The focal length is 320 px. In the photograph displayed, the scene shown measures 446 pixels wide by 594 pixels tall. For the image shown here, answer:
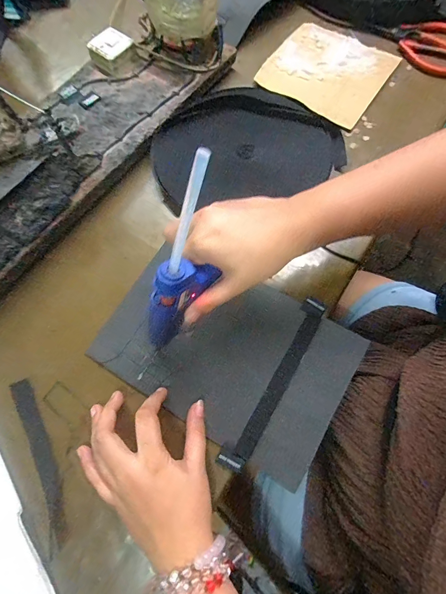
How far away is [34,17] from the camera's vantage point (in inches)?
20.06

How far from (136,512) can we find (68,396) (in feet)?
0.431

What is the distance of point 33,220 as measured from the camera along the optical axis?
13.45 inches

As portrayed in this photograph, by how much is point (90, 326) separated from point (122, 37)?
1.259 feet

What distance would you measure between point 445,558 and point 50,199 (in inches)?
16.90

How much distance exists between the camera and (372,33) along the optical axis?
49.0 centimetres

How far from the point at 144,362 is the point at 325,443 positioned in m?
0.207

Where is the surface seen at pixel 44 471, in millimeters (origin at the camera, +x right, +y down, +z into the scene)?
(-165, 162, 293)

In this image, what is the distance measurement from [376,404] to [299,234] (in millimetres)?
193

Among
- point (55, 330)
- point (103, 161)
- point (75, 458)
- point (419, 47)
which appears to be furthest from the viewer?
point (419, 47)

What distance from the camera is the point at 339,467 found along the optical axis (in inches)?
12.44

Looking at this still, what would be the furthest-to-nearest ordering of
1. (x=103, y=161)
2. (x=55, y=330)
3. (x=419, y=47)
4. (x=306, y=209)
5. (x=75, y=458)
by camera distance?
1. (x=419, y=47)
2. (x=103, y=161)
3. (x=55, y=330)
4. (x=75, y=458)
5. (x=306, y=209)

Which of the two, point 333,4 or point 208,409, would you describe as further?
point 333,4

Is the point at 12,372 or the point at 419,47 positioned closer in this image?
the point at 12,372

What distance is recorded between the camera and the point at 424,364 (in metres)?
0.283

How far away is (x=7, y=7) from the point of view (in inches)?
19.51

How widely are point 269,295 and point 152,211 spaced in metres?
0.174

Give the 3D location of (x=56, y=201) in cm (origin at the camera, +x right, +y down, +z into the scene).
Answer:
(-18.2, -10.5, 34.6)

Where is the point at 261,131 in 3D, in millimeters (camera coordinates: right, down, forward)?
(49, -210, 401)

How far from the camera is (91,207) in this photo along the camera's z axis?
36.7cm

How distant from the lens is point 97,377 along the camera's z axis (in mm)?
332

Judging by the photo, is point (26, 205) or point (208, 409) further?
point (26, 205)

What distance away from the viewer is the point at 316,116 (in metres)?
0.418
